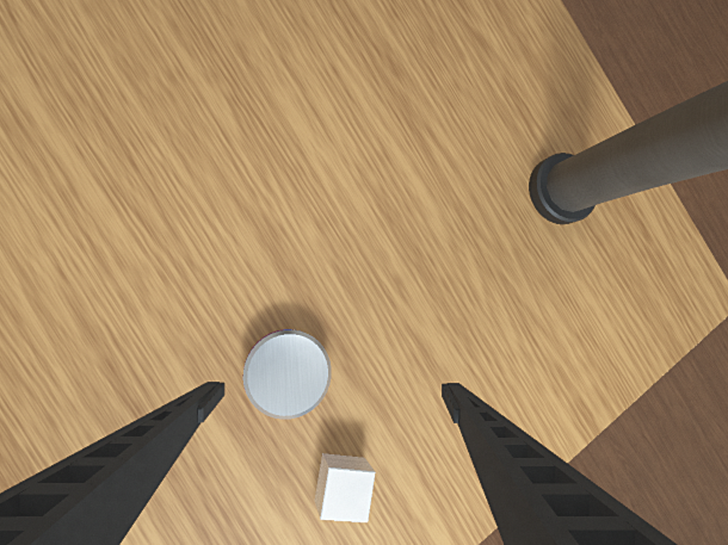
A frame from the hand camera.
the can at (287, 373) horizontal side vs hand: Left
pre-approach end effector alignment for pixel (98, 262): 25 cm to the left / 2 cm up
vertical end effector jog to the block at (344, 488) in wrist frame: 19 cm down
tool tip to pixel (340, 350) along axis: 31 cm
